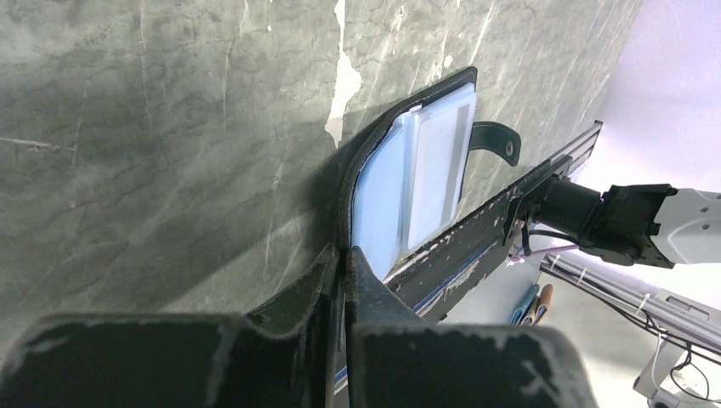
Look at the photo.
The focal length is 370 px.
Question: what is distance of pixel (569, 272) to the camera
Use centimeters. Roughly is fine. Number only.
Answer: 77

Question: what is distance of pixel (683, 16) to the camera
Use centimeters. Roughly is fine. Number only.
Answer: 53

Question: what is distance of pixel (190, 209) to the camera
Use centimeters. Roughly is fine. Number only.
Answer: 12

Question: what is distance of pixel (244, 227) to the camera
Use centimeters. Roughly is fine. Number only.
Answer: 14

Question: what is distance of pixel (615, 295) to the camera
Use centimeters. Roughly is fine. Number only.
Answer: 72

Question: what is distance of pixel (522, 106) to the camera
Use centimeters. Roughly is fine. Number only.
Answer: 32

